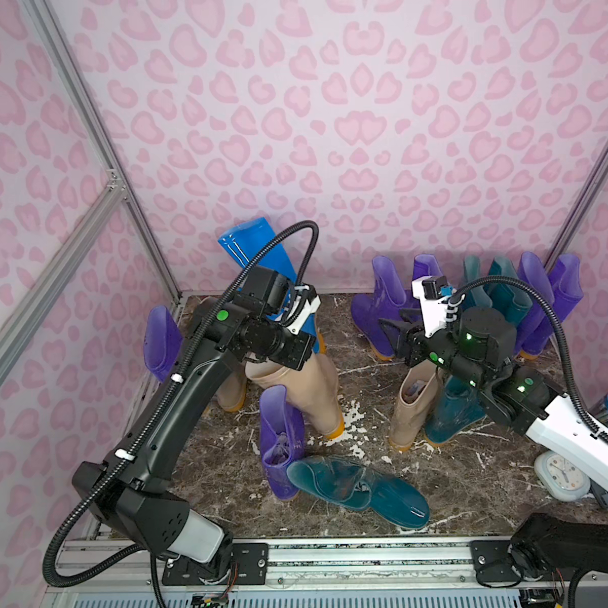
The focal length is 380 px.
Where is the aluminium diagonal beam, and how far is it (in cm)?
(113, 193), 90.7 cm
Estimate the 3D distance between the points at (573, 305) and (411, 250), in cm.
46.3
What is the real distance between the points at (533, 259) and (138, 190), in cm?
102.6
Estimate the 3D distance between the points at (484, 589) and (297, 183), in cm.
98.4
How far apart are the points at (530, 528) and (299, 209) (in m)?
0.901
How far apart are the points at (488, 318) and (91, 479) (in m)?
0.512
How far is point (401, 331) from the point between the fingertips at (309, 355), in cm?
20.9
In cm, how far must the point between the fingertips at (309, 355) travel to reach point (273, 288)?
21.1
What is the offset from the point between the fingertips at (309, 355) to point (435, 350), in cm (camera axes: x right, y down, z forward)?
20.8, -1.9, -14.5
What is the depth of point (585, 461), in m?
0.462
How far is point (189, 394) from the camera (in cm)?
44.5
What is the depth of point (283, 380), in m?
0.699
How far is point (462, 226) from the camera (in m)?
1.094
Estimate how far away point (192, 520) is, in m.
0.550
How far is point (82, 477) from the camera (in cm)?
40.9
